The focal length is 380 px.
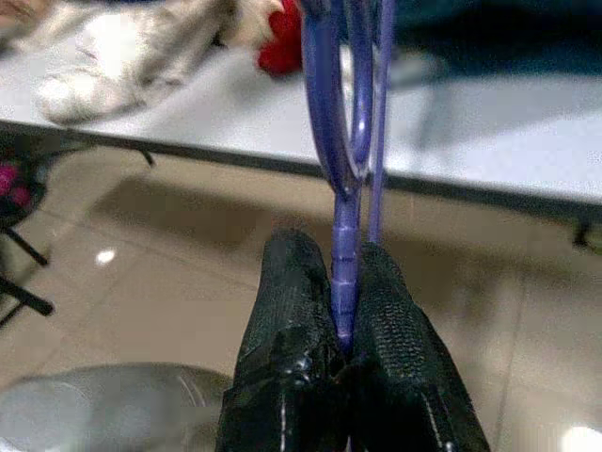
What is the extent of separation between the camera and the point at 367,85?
88mm

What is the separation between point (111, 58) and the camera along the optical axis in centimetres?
38.5

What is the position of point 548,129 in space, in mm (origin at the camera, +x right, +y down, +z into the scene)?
(146, -55, 222)

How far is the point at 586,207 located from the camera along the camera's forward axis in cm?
18.5

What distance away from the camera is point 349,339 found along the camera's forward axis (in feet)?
0.231

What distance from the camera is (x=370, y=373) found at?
0.197 feet

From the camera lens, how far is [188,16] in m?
0.388

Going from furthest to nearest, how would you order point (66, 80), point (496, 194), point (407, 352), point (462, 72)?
point (66, 80)
point (462, 72)
point (496, 194)
point (407, 352)

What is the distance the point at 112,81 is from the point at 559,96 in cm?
38.6

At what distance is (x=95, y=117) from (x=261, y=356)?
407 mm

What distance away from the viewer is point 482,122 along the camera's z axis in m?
0.239

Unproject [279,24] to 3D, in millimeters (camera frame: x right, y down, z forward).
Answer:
(-21, -207, 397)

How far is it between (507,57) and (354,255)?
0.271 m

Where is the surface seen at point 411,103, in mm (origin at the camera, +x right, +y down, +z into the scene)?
(79, -85, 268)

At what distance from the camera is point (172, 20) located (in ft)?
1.257

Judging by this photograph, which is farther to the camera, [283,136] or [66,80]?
[66,80]

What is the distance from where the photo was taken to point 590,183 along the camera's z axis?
190 mm

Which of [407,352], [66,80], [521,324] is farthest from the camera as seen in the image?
[521,324]

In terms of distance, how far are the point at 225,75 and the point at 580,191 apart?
0.321m

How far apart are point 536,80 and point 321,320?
268 mm

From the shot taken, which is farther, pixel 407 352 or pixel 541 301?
pixel 541 301

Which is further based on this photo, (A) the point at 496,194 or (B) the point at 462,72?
(B) the point at 462,72

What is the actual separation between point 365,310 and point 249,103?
29.1 cm
